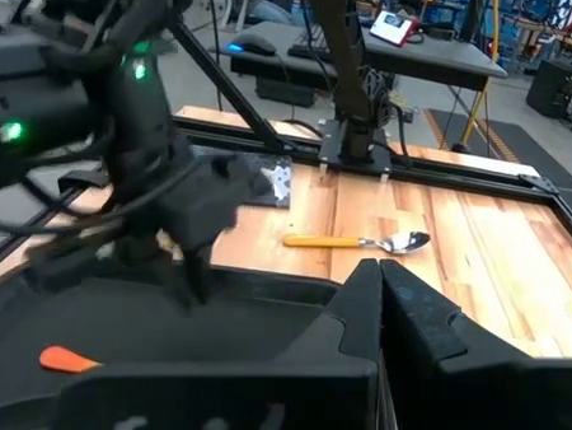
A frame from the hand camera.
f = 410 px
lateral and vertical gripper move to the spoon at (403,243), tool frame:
Right 2.7 inches / down 7.2 inches.
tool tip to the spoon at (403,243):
17.3 inches.
